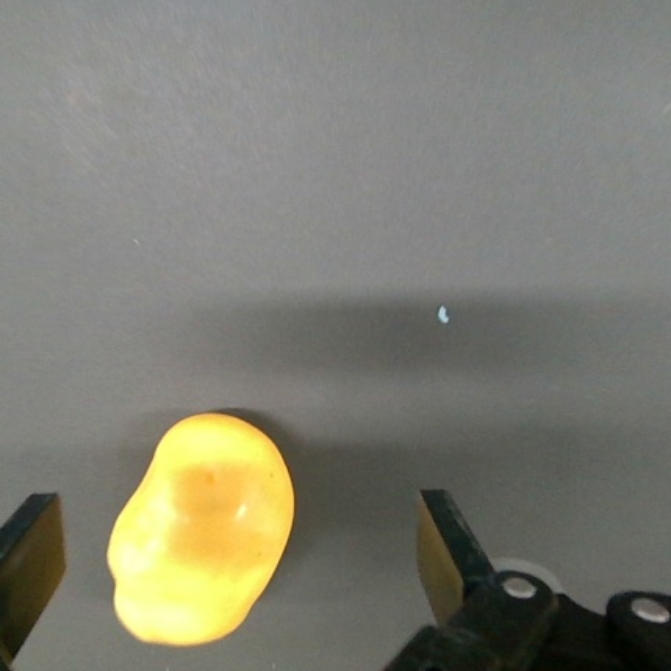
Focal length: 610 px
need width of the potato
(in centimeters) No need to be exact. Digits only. 6
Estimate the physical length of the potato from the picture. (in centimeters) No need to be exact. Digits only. 9
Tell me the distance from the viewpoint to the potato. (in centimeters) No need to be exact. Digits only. 22
